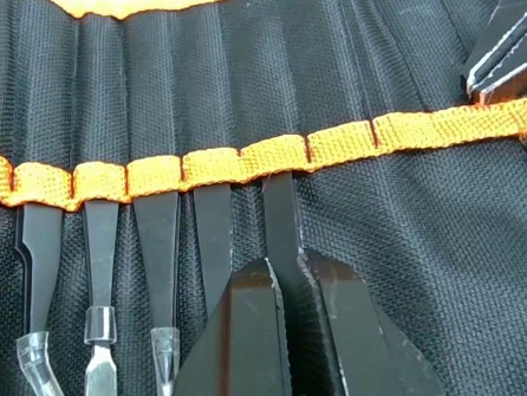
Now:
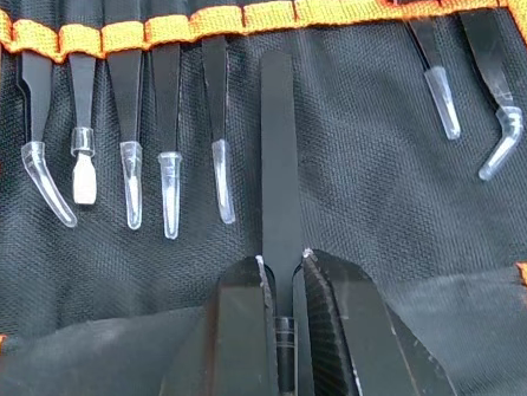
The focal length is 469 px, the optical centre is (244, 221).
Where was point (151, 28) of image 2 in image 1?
[191, 165]
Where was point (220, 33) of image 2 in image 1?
[280, 172]
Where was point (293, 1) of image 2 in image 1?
[371, 121]
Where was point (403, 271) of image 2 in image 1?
out of view
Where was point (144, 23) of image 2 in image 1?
[182, 156]
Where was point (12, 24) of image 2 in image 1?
[13, 169]
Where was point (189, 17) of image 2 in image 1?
[239, 150]
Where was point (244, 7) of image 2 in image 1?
[307, 136]
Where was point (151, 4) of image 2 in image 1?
[190, 130]
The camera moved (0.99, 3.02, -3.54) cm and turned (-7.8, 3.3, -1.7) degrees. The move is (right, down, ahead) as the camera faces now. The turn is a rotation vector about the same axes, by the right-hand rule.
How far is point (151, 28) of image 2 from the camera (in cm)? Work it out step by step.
Match in image 1: (191, 165)
Lens distortion: small
With the camera's turn undone = (191, 165) rotated by (7.8, -3.3, 1.7) degrees = (164, 96)
Parallax in y = 96 - 28 = 68 px
Pixels from centre = 96 - 221 = -125 px
Depth = (focal length * move down - pixels from centre * move ahead) / parallax = (469 * 3.02 - (-125) * (-3.54)) / 68 = (1416.38 - 442.5) / 68 = 973.88 / 68 = 14.3 cm
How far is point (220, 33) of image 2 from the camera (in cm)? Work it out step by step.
Match in image 1: (280, 172)
Lens distortion: small
With the camera's turn undone = (280, 172) rotated by (7.8, -3.3, 1.7) degrees = (256, 107)
Parallax in y = 107 - 33 = 74 px
Pixels from centre = 107 - 221 = -114 px
Depth = (focal length * move down - pixels from centre * move ahead) / parallax = (469 * 3.02 - (-114) * (-3.54)) / 74 = (1416.38 - 403.56) / 74 = 1012.82 / 74 = 13.7 cm
